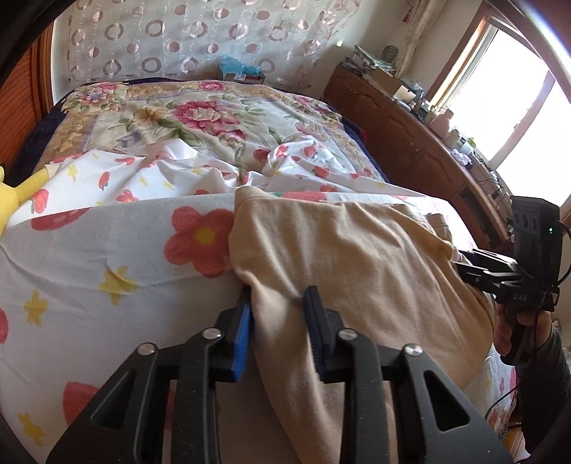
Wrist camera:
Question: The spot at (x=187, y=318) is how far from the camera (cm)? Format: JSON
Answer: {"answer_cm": 10.5}

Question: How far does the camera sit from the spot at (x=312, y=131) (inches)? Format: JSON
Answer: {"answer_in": 33.0}

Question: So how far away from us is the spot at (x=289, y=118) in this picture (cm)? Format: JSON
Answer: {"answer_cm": 84.3}

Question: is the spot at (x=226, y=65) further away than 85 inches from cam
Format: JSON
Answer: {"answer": false}

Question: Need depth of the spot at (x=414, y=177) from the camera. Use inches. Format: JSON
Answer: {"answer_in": 45.5}

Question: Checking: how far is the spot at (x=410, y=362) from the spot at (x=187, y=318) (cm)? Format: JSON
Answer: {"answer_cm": 10.5}

